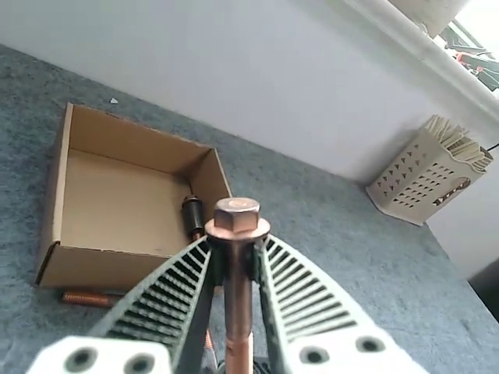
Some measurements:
Taking depth into account, the off-white perforated holder seen at (425, 176) and the copper bolt seen at (238, 291) are 585 mm apart.
The breadth of the off-white perforated holder seen at (425, 176) is about 154 mm.
